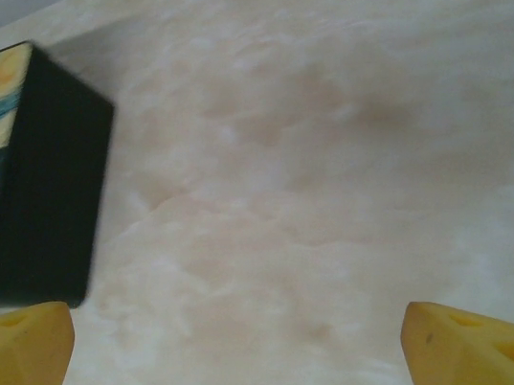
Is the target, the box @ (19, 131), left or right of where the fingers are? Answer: Left.
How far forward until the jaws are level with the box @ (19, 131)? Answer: 15.9 centimetres.
